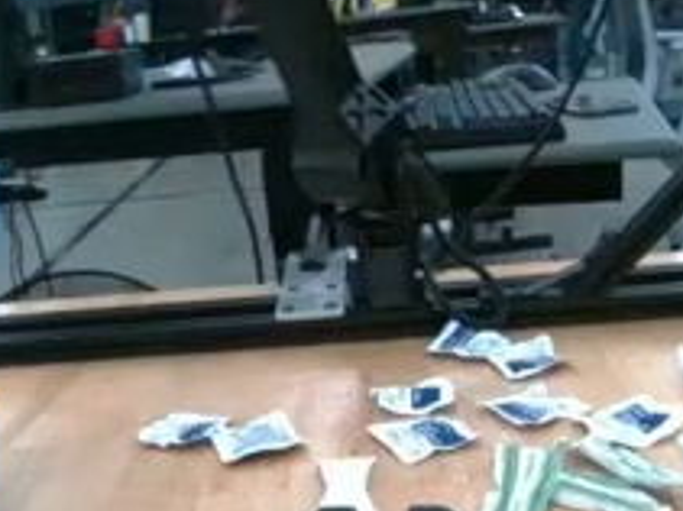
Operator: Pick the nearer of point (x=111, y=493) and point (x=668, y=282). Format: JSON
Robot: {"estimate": "point (x=111, y=493)"}
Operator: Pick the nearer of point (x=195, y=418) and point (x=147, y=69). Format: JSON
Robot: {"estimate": "point (x=195, y=418)"}
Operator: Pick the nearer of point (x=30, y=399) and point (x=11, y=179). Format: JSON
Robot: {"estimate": "point (x=30, y=399)"}
